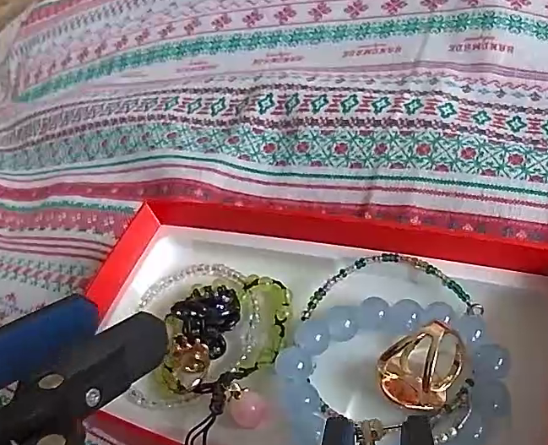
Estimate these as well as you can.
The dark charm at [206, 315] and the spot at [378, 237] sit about 6.8 cm from each other.
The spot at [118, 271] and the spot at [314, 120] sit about 13.6 cm from each other.
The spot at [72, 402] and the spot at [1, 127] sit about 45.9 cm from each other.
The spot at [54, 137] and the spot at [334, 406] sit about 34.2 cm from each other.
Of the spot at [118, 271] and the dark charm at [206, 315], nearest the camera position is the dark charm at [206, 315].
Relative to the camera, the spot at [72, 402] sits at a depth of 11.9 cm.
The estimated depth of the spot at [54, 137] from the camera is 39.9 cm.
